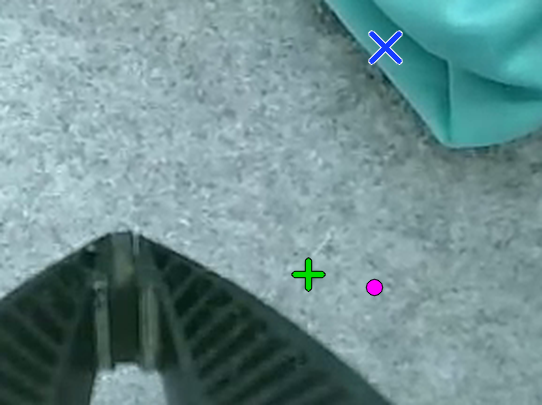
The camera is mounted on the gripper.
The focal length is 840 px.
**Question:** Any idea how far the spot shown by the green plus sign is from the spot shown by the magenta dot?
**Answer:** ~0.7 in

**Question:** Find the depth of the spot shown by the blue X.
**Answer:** ~8.1 in

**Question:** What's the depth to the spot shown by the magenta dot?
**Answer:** ~9.2 in

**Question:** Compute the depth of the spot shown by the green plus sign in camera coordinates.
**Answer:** ~9.2 in

